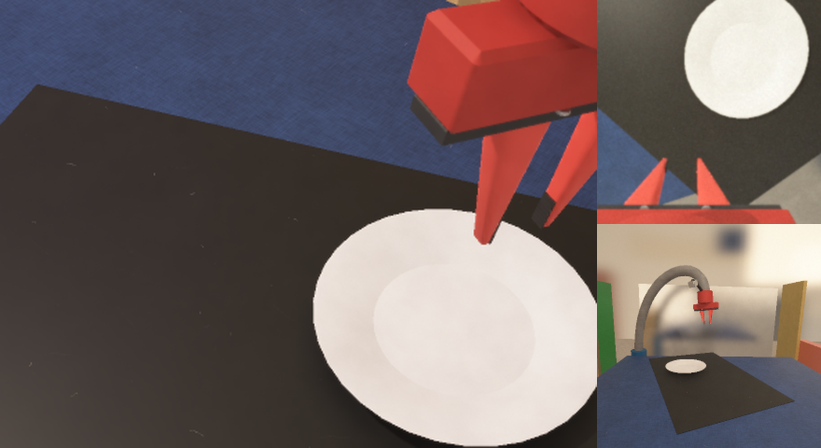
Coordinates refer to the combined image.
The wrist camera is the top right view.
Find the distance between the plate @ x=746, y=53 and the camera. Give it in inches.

~14.0 inches

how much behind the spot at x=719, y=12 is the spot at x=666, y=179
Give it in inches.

~3.7 inches

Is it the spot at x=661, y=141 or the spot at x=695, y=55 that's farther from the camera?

the spot at x=661, y=141

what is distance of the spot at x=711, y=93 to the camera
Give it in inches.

~14.3 inches

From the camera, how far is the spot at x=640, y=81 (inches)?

~14.8 inches

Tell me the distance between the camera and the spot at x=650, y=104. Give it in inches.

~15.2 inches

